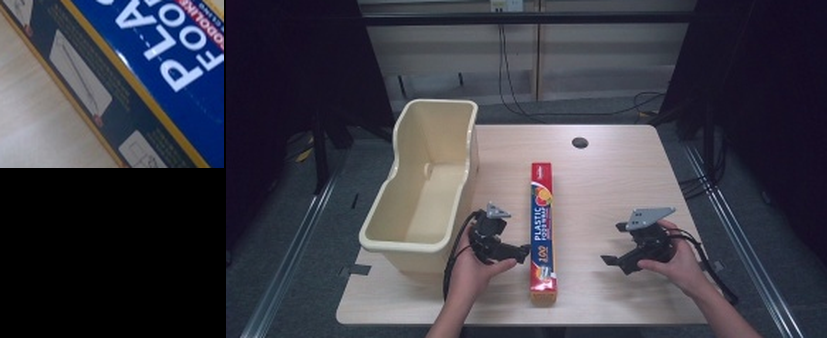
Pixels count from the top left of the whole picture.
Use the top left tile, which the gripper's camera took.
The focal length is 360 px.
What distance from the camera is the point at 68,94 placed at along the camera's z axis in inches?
6.54

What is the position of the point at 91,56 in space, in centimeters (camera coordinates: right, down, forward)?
(-0.8, -1.0, 13.7)

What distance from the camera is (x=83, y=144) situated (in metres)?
0.161

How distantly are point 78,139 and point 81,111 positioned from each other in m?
0.013

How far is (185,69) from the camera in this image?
13.0 cm

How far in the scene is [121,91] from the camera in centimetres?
13.3

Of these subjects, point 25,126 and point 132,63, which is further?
point 25,126

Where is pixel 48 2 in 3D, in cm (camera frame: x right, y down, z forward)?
(-2.5, -3.2, 14.2)

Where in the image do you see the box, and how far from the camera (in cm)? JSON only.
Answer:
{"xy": [148, 65], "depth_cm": 12.6}

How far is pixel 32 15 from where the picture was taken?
0.515 ft

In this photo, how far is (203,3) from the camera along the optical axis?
0.145 metres

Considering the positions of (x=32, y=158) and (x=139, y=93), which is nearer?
(x=139, y=93)

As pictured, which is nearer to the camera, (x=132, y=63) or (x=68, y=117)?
(x=132, y=63)

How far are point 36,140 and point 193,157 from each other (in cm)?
6.8

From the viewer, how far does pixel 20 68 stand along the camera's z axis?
170 mm

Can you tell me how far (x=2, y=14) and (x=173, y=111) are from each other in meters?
0.106

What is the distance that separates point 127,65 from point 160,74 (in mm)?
11

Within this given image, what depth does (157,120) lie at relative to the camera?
12.5 centimetres
